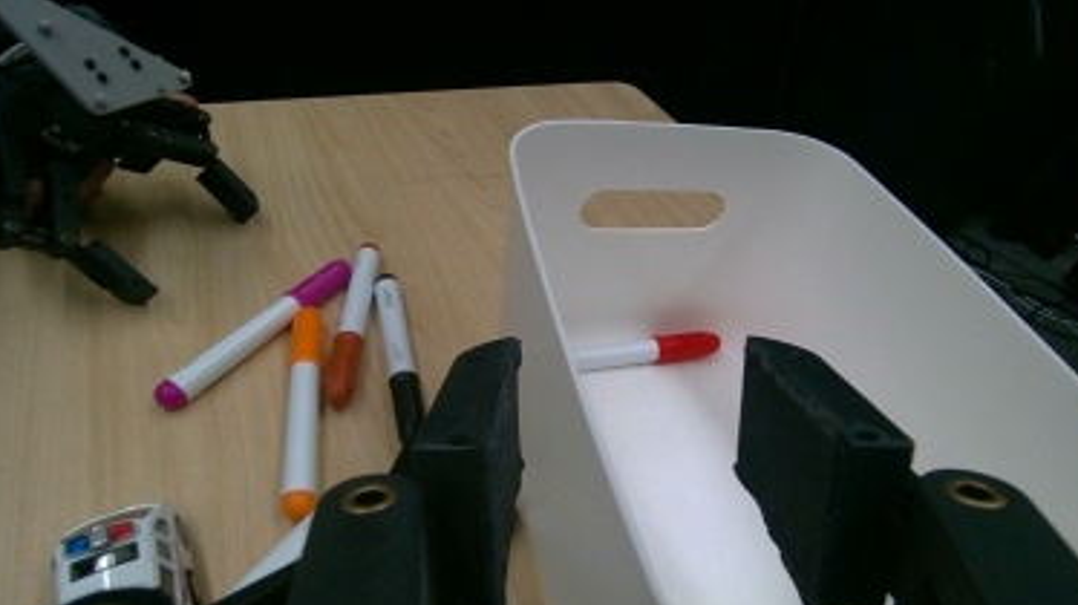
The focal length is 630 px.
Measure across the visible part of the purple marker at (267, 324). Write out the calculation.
Real size ≈ 12.9 cm
Endpoints: (162, 401), (348, 265)
Size in the image = √((348 - 162)² + (401 - 265)²) = 230 px
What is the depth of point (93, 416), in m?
0.307
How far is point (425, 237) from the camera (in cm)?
45.0
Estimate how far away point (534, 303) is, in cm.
22.1
